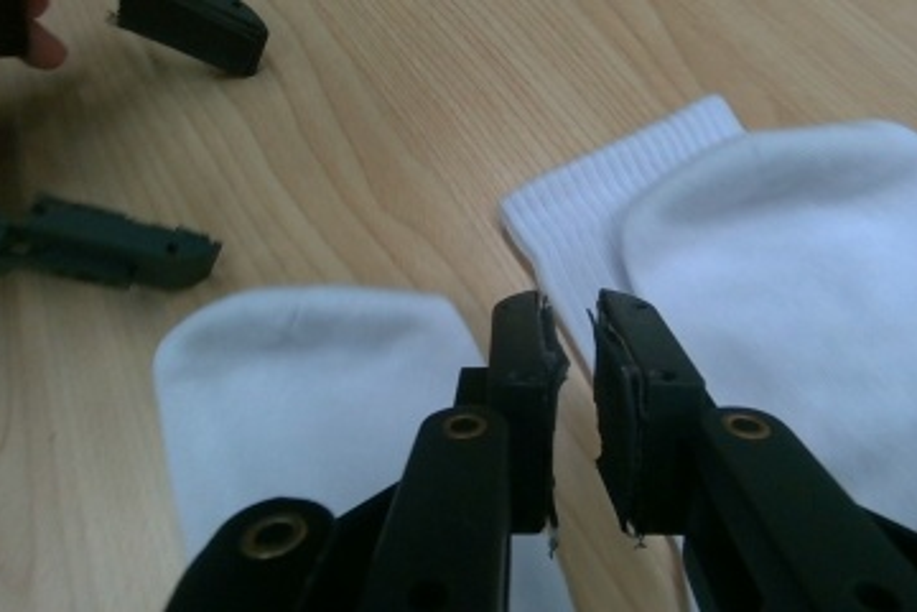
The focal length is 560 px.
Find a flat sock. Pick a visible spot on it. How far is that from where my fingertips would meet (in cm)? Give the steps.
Where the fingertips would meet: pixel (565, 337), depth ≈ 11.2 cm
Flat sock: pixel (301, 383), depth ≈ 14.1 cm
Forward = object depth - fingertip depth = 14.1 - 11.2 = 2.9 cm
Right of the fingertips ≈ -6.5 cm
Down from the fingertips ≈ 1.3 cm
Straight-line distance = sqrt(forward^2 + right^2 + down^2) = sqrt(2.9^2 + (-6.5)^2 + 1.3^2) = 7.2 cm
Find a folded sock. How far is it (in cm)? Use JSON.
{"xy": [849, 294], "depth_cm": 13.1}
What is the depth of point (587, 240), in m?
0.142
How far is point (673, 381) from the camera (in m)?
0.073
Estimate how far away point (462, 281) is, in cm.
15.3
